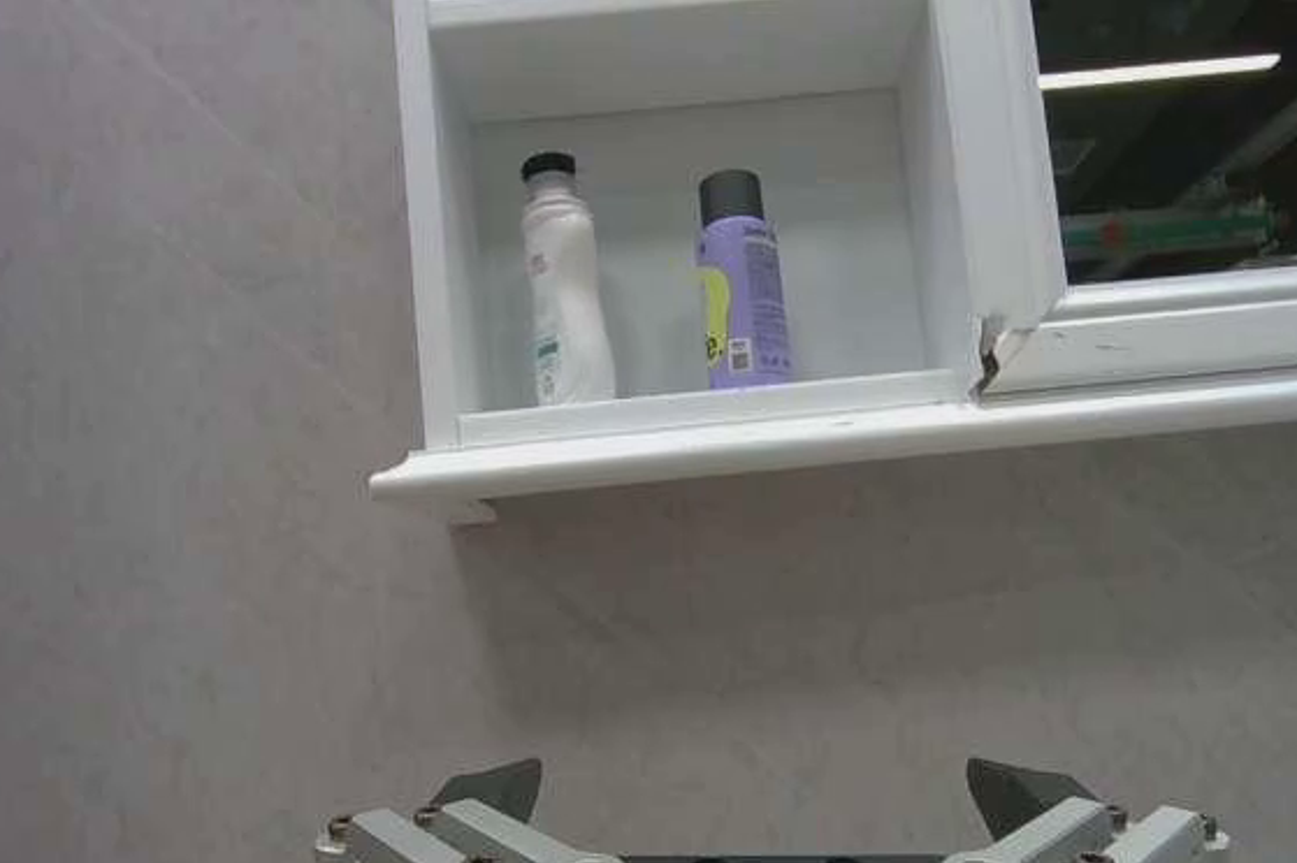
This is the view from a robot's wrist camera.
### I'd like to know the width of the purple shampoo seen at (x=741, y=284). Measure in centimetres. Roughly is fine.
4 centimetres, roughly.

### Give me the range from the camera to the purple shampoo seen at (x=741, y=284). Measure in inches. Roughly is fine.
Maybe 19 inches.

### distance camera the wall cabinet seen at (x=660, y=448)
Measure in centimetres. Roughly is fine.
I'd estimate 44 centimetres.

